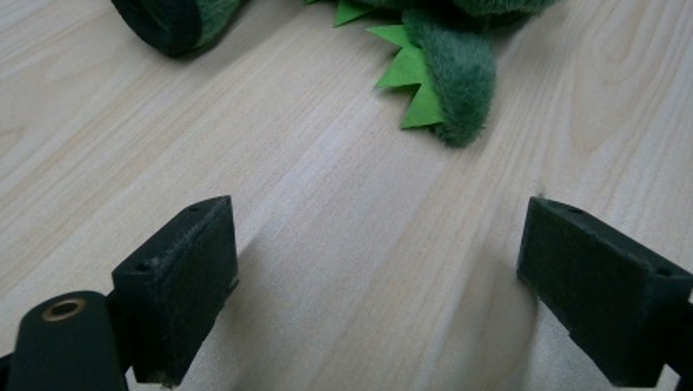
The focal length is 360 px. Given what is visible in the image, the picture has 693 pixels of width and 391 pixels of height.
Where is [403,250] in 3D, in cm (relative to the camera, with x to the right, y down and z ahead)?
(1.7, 1.6, 10.6)

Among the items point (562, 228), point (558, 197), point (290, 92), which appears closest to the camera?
point (562, 228)

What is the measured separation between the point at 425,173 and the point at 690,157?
0.298 ft

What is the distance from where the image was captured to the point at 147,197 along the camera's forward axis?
0.114m

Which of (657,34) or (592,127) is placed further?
(657,34)

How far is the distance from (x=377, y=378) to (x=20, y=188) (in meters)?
0.125

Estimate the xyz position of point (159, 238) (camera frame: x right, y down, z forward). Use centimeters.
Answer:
(-3.5, 0.8, 6.7)

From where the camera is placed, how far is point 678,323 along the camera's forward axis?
0.057 metres

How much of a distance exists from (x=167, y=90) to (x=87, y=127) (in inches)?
1.18

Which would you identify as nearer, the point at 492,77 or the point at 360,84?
the point at 492,77

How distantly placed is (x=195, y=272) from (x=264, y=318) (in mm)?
35

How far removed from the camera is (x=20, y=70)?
140 millimetres

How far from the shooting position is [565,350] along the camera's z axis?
0.094 metres

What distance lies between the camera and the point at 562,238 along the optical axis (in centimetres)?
7.4

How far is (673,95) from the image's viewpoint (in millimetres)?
135

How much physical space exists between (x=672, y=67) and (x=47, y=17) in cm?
26.0

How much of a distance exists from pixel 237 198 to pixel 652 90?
0.516 ft

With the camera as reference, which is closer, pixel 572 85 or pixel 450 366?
pixel 450 366

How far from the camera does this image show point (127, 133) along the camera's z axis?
126mm

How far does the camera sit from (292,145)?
0.406 ft

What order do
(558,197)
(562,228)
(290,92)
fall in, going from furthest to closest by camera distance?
(290,92) → (558,197) → (562,228)

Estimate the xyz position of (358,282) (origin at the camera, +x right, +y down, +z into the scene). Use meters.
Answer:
(0.003, 0.024, 0.102)

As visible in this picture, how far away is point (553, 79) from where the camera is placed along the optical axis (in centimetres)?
13.9
